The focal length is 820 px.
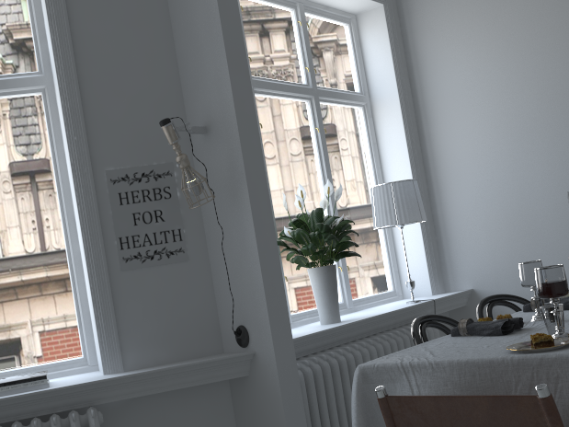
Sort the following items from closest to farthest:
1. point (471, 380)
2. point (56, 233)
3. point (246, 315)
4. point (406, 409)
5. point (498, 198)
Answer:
point (406, 409)
point (471, 380)
point (246, 315)
point (56, 233)
point (498, 198)

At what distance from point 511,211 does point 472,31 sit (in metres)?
1.25

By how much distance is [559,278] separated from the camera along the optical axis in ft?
7.64

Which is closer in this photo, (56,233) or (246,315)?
(246,315)

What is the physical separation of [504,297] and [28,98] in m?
2.43

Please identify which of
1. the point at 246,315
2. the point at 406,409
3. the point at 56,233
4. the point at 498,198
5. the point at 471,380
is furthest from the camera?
the point at 498,198

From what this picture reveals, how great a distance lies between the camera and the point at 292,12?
17.4 feet

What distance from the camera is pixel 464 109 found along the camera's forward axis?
5.72m

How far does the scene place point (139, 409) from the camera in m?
3.57

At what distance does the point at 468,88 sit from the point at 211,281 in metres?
2.79

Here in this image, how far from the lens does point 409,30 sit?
231 inches

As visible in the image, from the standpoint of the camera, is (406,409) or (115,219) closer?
(406,409)

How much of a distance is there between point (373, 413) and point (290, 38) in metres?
3.26

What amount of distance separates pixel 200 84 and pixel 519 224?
2.79 meters

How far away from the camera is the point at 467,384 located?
2.24m

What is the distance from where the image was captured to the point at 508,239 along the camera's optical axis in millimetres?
5602

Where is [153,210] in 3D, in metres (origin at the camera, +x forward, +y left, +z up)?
(3.68, 0.60, 0.01)

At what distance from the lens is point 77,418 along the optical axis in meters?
3.29

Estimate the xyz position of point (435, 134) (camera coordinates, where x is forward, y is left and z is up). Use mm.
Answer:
(5787, -1047, 544)

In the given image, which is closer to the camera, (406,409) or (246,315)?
(406,409)

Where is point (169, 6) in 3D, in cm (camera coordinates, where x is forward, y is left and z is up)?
(381, 54, 96)

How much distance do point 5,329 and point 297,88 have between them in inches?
92.3

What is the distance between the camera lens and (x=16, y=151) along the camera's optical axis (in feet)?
12.7
